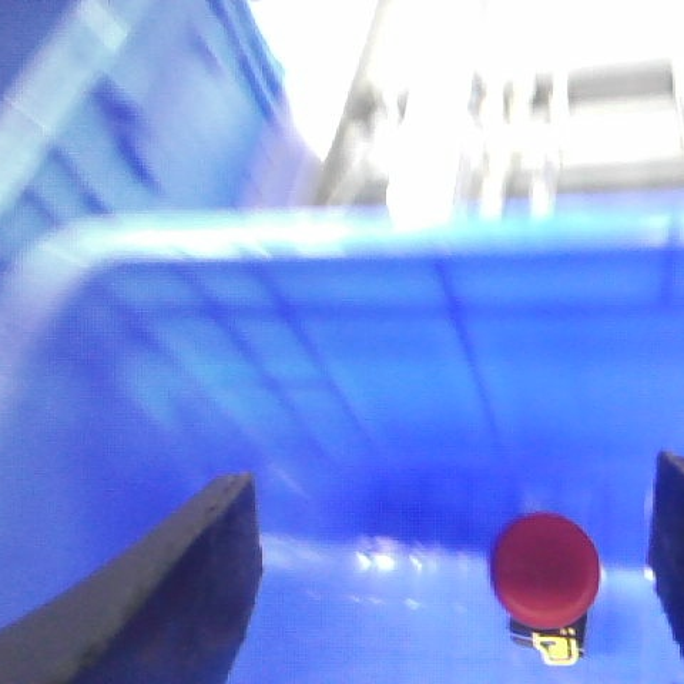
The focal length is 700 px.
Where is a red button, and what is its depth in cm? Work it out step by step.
Pixel: (545, 556)
Endpoints: (492, 570), (599, 570)
Size in pixels = 599 − 492 = 107 px
Physical size ≈ 3.7 cm
Depth = focal length × physical size ÷ size in pixels = 700 × 3.7 ÷ 107 = 24.2 cm
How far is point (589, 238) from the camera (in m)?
0.214
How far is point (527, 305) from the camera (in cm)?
24.1
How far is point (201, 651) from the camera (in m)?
0.093
